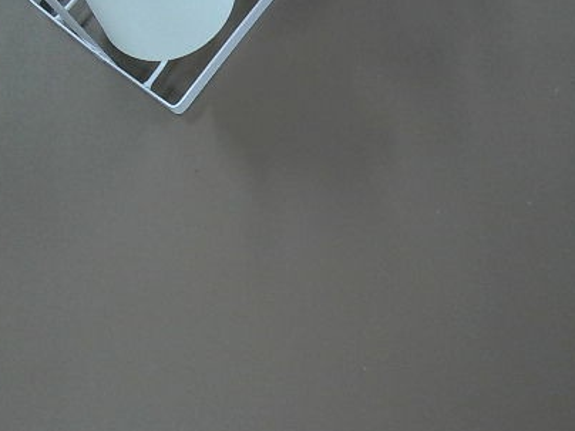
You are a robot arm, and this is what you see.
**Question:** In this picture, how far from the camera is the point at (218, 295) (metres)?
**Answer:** 0.408 metres

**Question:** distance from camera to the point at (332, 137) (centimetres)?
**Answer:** 41.8 centimetres

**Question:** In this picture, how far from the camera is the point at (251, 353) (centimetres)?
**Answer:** 40.1 centimetres

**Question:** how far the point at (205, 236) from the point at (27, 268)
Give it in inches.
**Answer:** 4.5 inches

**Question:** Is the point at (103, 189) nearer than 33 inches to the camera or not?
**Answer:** yes

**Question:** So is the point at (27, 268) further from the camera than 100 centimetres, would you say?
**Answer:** no

